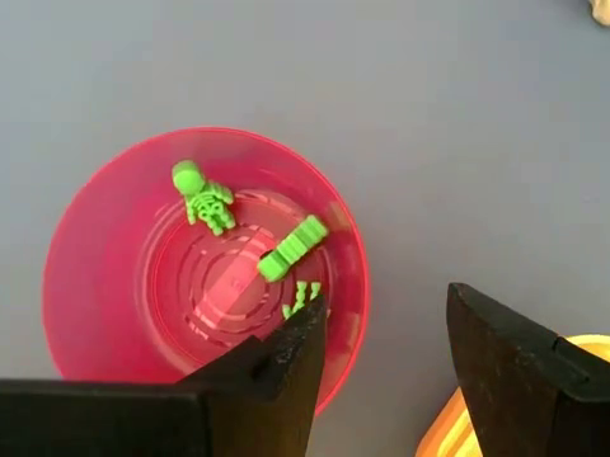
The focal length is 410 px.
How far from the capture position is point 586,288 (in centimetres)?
17.7

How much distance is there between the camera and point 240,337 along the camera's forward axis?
18.6cm

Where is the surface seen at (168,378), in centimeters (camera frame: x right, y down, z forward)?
(-5.8, 6.5, 18.1)

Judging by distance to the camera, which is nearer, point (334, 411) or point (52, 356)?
point (52, 356)

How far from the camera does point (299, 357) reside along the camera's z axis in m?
0.070

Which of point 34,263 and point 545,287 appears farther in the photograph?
point 34,263

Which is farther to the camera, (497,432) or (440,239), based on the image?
(440,239)

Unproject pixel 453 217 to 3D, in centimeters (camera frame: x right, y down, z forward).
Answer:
(6.9, -0.5, 18.6)

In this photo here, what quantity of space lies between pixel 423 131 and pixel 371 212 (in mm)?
46

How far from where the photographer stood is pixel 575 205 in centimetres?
18.1

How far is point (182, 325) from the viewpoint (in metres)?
0.190

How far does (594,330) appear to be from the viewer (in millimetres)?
175

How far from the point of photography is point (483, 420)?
0.263ft

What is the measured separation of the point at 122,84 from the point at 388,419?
203mm

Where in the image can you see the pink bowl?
(95, 255)

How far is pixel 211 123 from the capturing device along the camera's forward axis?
202 millimetres

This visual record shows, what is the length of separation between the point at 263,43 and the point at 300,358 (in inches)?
6.84

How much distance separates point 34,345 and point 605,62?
30.2 cm
